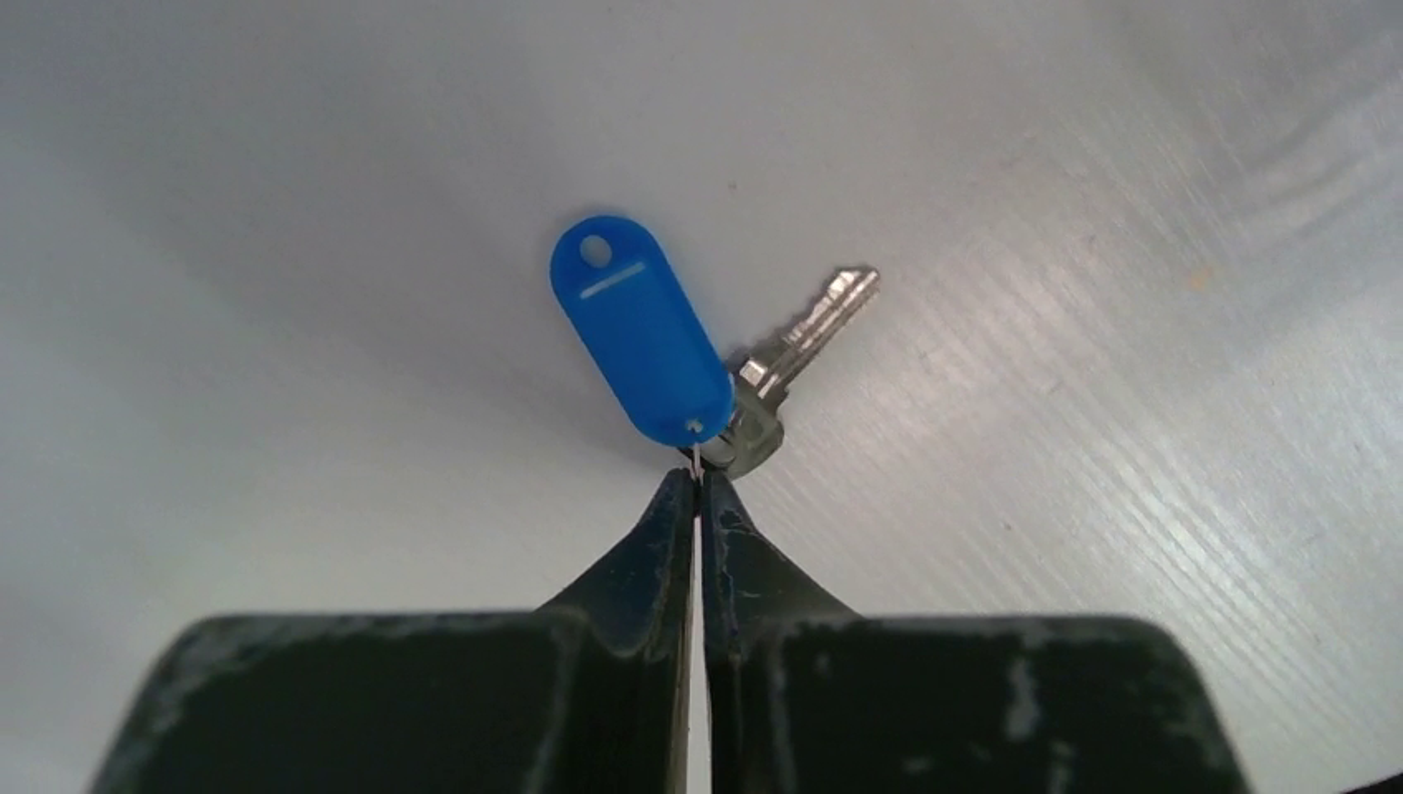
Q: To be placed on the blue tag, does the small key have to go down or up in the frame?
A: Up.
Q: For grasp planning: is the width of the blue tag less than 40 mm?
A: Yep.
